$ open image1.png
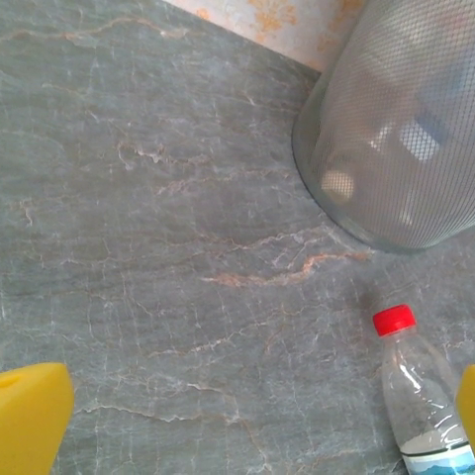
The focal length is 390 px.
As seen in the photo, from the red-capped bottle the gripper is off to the left.
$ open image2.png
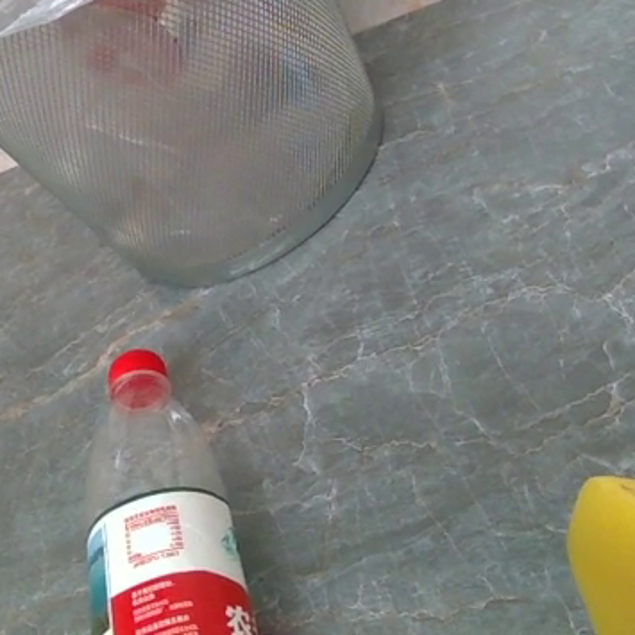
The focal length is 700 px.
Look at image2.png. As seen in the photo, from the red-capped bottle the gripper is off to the right.
